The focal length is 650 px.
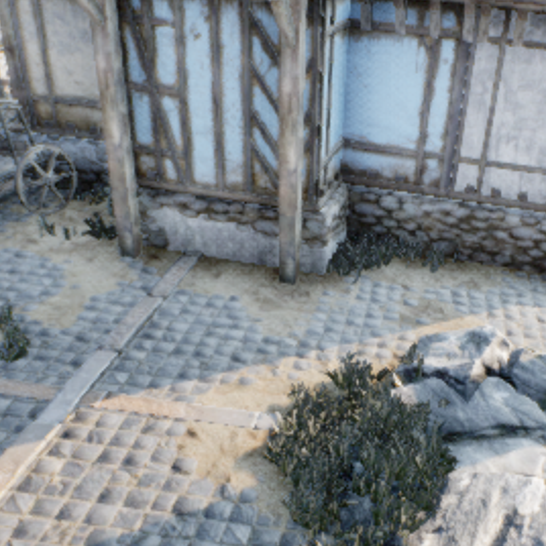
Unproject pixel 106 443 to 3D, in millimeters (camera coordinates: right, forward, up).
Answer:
(-1633, 6831, -1769)

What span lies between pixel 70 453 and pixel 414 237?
6654mm

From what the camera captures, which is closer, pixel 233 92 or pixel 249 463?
pixel 249 463

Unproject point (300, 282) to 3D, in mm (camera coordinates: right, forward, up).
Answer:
(489, 10130, -189)

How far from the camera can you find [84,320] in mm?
9050

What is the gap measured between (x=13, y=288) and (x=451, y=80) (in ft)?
23.3

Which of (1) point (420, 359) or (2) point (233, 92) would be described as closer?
(1) point (420, 359)

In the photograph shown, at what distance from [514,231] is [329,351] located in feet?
13.8

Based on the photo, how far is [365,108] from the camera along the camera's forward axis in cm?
1070

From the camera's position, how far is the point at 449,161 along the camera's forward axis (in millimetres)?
10517

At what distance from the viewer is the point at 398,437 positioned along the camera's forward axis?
6.30 metres

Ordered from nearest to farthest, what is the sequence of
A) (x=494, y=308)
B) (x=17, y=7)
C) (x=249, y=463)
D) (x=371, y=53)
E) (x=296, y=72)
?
1. (x=249, y=463)
2. (x=296, y=72)
3. (x=494, y=308)
4. (x=371, y=53)
5. (x=17, y=7)

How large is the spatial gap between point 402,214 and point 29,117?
7.38 metres

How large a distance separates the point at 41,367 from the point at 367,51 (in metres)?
6.54

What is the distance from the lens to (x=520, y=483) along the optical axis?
18.2 feet

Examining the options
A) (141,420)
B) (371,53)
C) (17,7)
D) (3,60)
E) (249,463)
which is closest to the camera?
(249,463)

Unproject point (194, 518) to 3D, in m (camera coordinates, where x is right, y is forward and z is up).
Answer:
(-0.68, 5.87, -2.24)

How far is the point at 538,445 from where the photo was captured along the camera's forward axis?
6268mm

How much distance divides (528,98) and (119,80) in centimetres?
594

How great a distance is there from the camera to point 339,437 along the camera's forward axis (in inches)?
251

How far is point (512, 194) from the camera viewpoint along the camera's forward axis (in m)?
10.4

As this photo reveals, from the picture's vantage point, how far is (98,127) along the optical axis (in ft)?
42.8
